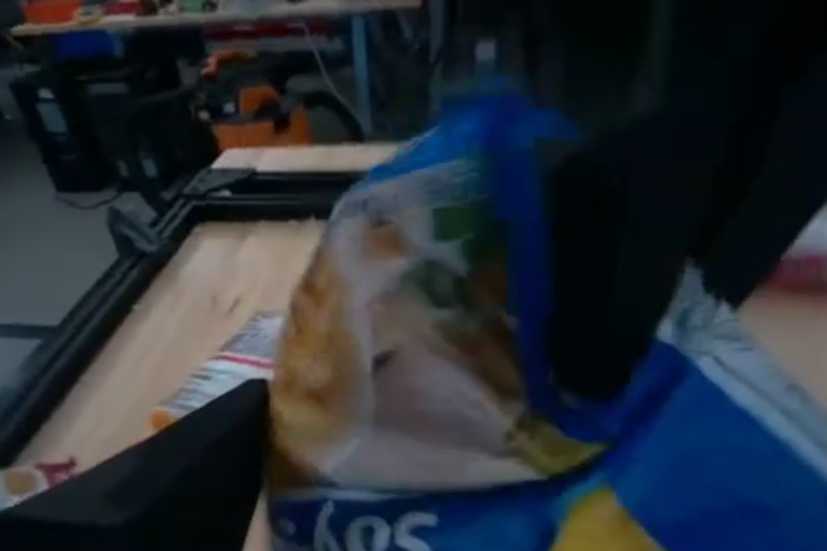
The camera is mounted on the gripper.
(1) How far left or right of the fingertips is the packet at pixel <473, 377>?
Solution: The sideways correction needed to align the end effector with the packet at pixel <473, 377> is 0.2 inches to the right.
